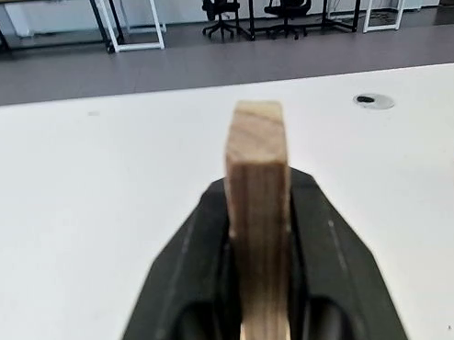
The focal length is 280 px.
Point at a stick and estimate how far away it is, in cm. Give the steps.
Pixel: (257, 171)
Opposite edges: (230, 237), (287, 236)
Span in the image = sqrt((287 - 230)^2 + (237 - 236)^2) = 57 px
Real span ≈ 1.3 cm
Distance from the camera = focal length * real span / span in the image = 280 * 1.3 / 57 = 6.4 cm
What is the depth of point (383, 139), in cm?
35.1
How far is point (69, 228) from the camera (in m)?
0.25
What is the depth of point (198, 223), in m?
0.07
